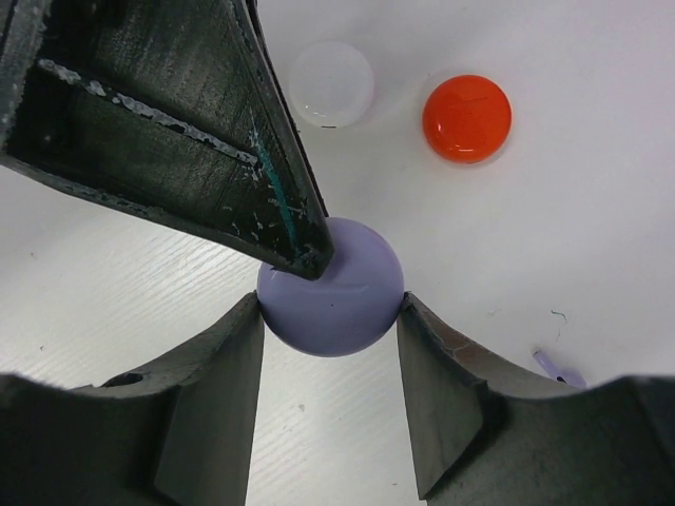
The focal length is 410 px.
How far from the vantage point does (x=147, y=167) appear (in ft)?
0.318

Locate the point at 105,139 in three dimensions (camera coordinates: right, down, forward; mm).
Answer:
(-52, -26, 92)

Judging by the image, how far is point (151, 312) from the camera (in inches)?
9.83

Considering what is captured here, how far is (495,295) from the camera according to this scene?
0.238m

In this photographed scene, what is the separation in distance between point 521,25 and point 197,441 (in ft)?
0.908

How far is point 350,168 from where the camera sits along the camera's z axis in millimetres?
246

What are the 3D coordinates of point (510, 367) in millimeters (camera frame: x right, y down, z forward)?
(35, 23, 82)

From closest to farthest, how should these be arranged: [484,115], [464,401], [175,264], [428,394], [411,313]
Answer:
[464,401]
[428,394]
[411,313]
[484,115]
[175,264]

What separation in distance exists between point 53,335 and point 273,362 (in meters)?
0.140

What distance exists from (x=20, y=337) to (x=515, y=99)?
336mm

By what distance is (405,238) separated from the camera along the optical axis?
0.242 meters

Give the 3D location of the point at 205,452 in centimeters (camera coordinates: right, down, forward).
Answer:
(-2.4, 3.5, 7.3)

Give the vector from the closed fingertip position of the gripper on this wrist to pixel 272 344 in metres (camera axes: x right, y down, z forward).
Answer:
(-0.037, 0.037, 0.095)

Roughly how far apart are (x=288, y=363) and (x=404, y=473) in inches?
3.65

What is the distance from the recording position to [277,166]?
0.103 m

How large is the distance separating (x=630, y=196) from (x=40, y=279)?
1.178 feet

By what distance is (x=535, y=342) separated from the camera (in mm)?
235

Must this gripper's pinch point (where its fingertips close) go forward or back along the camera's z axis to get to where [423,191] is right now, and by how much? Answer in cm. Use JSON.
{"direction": "forward", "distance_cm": 9.3}

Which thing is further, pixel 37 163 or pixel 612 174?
pixel 612 174

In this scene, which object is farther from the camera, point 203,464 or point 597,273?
point 597,273

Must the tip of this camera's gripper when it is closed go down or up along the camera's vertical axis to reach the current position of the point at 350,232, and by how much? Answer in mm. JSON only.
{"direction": "up", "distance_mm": 24}

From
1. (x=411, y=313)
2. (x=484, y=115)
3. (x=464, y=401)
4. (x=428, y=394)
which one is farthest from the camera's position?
(x=484, y=115)

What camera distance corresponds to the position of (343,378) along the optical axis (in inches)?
9.49

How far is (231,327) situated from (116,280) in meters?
0.182

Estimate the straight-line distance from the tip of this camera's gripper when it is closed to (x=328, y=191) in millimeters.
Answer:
111

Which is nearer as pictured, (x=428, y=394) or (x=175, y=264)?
(x=428, y=394)

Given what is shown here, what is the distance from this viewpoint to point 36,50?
76 mm
